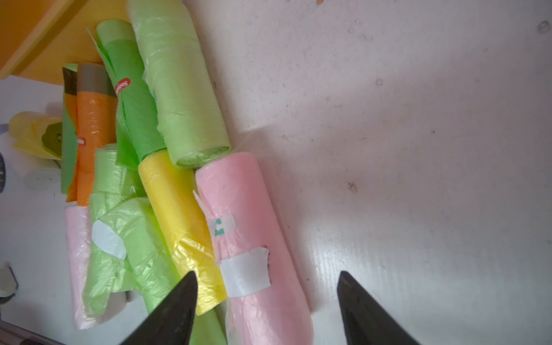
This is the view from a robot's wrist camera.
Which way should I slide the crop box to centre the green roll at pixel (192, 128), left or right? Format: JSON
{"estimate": "left"}

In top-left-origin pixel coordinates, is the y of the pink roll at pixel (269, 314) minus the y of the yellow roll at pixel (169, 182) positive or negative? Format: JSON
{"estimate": "positive"}

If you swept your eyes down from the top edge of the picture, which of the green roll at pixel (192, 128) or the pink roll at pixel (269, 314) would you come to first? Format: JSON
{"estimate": "the green roll"}

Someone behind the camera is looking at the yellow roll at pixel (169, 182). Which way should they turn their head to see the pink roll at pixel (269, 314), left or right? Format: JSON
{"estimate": "right"}

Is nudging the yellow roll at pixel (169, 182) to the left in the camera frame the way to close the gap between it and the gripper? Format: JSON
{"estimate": "no"}

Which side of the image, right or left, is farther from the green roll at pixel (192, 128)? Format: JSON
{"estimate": "right"}

